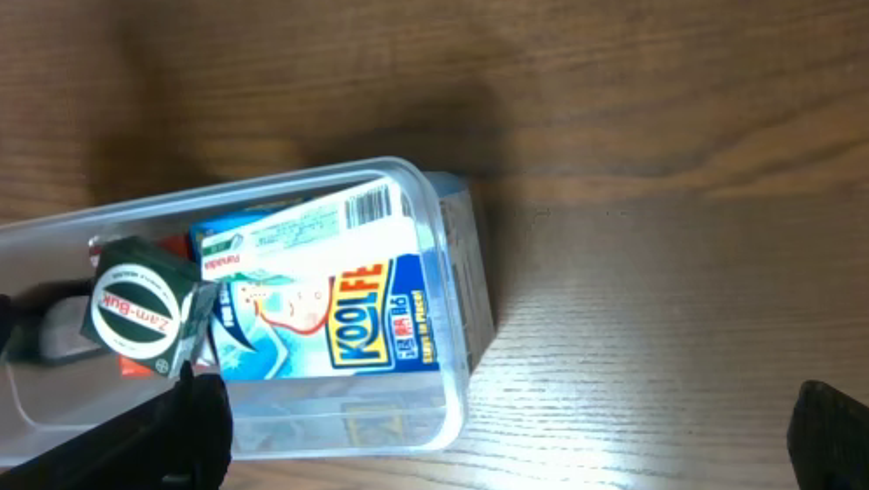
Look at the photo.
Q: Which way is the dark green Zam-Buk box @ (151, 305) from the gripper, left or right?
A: That's left.
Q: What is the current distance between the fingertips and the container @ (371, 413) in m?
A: Approximately 0.241 m.
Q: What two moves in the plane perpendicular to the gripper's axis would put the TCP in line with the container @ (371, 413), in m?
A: To center the container @ (371, 413) on the tool axis, the gripper moves 0.077 m to the left and 0.157 m down.
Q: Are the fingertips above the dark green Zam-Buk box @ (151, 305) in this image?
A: No.
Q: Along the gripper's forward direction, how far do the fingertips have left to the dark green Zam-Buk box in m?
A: Roughly 0.197 m ahead of the tips.
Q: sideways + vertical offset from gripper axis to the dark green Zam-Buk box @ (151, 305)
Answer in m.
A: It's 0.205 m to the left and 0.108 m down in the gripper's frame.
